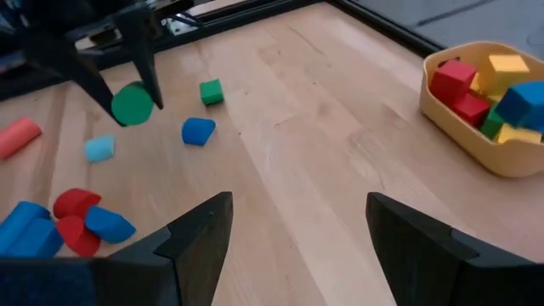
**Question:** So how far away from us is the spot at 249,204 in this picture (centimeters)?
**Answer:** 28.2 centimeters

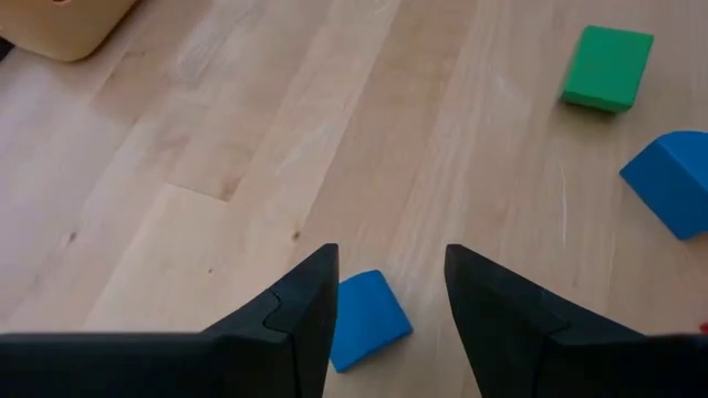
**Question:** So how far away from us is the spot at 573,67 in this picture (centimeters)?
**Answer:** 17.0 centimeters

